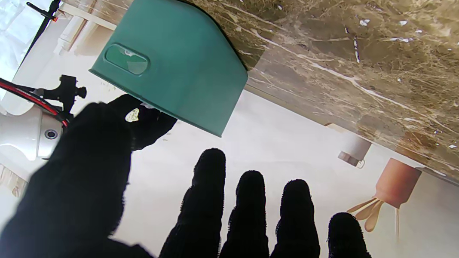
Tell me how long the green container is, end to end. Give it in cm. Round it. 24
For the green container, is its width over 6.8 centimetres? Yep.
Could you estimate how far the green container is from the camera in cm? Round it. 31
